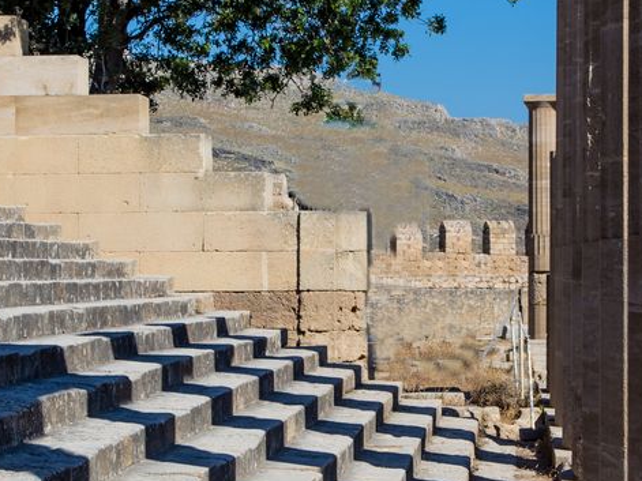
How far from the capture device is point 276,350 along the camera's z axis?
12.3 meters

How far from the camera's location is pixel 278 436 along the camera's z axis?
27.5ft

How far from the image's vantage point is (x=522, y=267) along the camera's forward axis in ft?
102

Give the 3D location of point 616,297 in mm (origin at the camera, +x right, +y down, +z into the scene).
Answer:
(1486, 287, 6933)

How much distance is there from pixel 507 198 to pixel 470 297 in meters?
36.7

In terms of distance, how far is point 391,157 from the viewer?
73.5 meters

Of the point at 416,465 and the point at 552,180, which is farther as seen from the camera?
the point at 552,180

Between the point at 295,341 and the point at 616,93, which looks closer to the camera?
the point at 616,93

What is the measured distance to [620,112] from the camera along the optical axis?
6731mm

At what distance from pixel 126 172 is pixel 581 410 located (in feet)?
20.0

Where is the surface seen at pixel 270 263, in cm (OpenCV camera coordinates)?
(-49, 22, 1335)

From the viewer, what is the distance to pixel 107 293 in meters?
11.0

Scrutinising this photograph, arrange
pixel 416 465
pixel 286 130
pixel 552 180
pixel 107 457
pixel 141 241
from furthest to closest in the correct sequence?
pixel 286 130 → pixel 552 180 → pixel 141 241 → pixel 416 465 → pixel 107 457

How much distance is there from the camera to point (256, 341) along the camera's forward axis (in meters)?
11.6

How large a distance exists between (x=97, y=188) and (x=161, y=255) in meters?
0.89

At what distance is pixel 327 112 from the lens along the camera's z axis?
1999 centimetres

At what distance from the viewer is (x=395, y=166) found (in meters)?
71.8

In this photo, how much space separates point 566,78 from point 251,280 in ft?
12.3

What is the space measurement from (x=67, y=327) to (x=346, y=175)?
6126cm

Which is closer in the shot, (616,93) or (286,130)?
(616,93)

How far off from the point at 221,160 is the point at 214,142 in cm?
423

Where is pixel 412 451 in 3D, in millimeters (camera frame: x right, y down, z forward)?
(676, 1564, 10254)

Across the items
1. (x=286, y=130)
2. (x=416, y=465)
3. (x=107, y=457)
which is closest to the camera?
(x=107, y=457)
